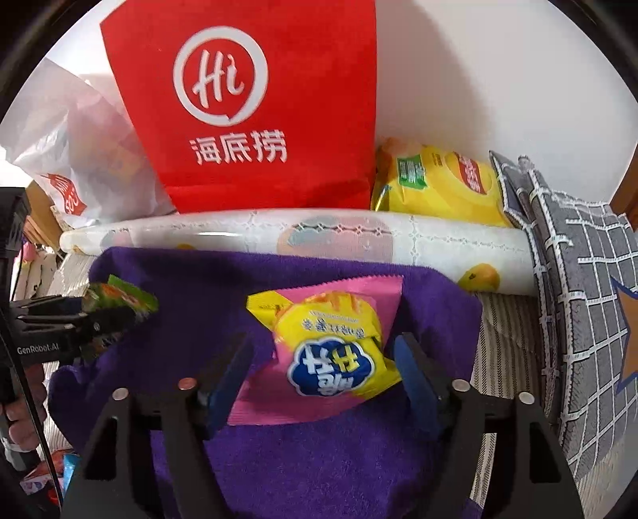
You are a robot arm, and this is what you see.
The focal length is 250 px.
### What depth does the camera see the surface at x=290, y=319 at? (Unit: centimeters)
~10.7 cm

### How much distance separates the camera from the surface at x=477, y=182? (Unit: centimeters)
~20.5 cm

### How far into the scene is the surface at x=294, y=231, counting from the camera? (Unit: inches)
~6.9 in

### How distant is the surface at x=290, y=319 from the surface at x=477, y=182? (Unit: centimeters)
~22.9 cm

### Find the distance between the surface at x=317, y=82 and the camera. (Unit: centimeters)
~12.1 cm

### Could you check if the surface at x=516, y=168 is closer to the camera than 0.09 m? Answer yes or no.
No

